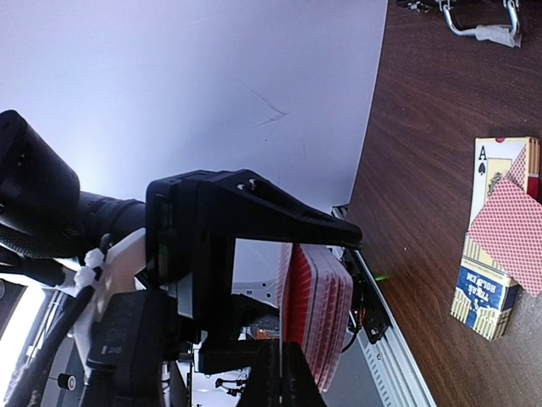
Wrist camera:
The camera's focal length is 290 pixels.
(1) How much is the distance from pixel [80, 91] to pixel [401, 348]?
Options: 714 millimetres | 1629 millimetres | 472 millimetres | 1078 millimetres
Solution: 714 millimetres
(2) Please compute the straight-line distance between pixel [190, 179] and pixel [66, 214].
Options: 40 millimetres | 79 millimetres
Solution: 79 millimetres
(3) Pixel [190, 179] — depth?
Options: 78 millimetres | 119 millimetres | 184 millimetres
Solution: 119 millimetres
